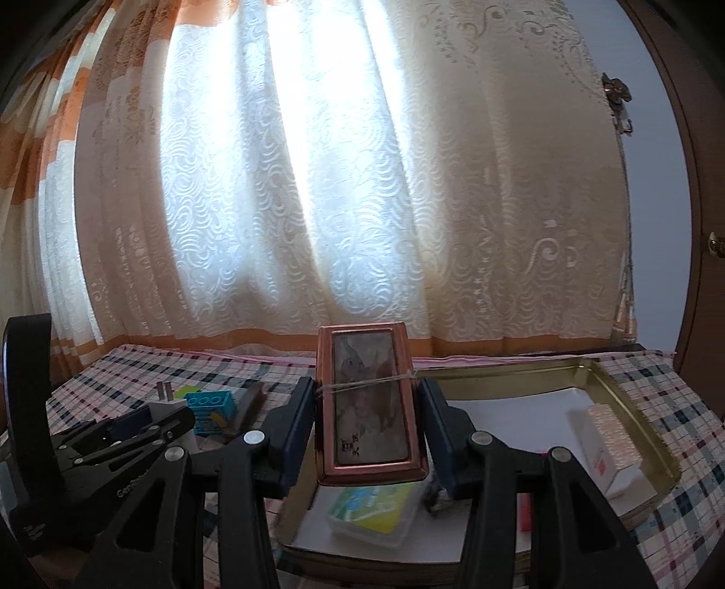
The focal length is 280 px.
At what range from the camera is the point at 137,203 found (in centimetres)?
37.2

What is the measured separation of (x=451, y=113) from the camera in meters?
0.27

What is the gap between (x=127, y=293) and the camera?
47.2cm

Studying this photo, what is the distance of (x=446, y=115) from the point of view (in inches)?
10.67

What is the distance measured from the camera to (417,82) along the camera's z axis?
261 millimetres

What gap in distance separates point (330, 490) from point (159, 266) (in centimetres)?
48.2

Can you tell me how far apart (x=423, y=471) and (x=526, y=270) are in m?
0.32

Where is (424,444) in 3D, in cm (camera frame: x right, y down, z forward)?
(2.2, 5.0, 9.5)

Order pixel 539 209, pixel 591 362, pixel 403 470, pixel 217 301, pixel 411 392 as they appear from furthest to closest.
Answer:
pixel 217 301, pixel 539 209, pixel 591 362, pixel 411 392, pixel 403 470

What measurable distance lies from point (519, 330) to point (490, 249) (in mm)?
128

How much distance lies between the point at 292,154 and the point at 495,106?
0.27 m

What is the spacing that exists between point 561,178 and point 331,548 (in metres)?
0.44

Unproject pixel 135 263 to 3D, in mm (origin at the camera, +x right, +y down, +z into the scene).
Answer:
(-496, -105, 439)

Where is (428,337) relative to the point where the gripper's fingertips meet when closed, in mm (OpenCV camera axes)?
(88, 0, 260)

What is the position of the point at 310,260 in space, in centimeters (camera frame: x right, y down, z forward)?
(-7.6, -7.2, 37.6)

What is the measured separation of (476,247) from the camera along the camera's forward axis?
0.33 m

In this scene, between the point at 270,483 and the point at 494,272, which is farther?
the point at 494,272

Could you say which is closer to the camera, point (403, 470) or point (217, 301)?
point (403, 470)

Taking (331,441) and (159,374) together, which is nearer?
(331,441)

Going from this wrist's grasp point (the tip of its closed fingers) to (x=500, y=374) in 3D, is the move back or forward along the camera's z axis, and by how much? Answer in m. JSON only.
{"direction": "forward", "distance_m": 0.141}

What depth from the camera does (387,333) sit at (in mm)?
127

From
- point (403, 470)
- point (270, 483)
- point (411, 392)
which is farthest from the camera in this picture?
point (411, 392)

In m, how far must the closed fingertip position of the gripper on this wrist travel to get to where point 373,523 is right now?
0.10

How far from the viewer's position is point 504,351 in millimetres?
371

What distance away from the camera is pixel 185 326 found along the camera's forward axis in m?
0.46

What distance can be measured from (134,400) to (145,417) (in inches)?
9.74

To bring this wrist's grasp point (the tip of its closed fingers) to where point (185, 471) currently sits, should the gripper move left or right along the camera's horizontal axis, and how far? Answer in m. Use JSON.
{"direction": "left", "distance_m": 0.051}
